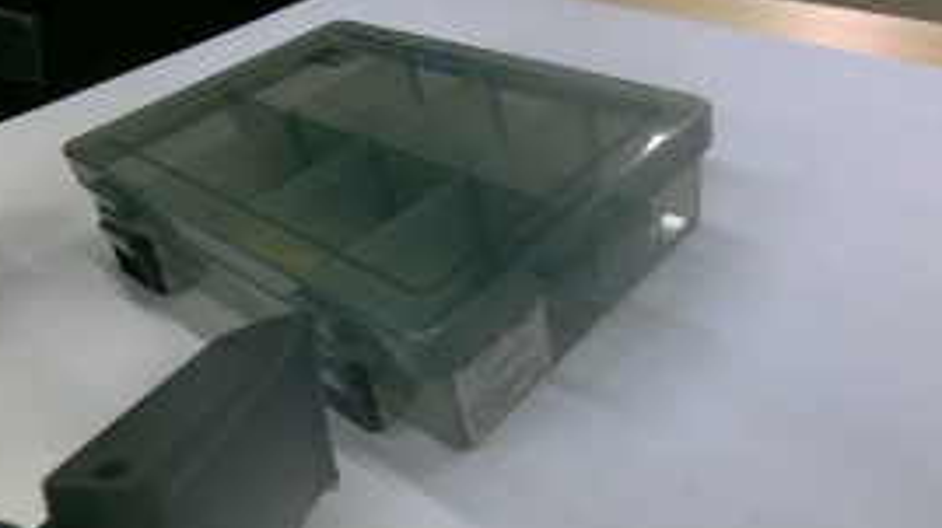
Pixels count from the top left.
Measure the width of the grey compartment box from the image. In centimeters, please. 20.3 centimetres
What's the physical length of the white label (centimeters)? 3.4 centimetres
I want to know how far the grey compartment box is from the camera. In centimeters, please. 26.7 centimetres
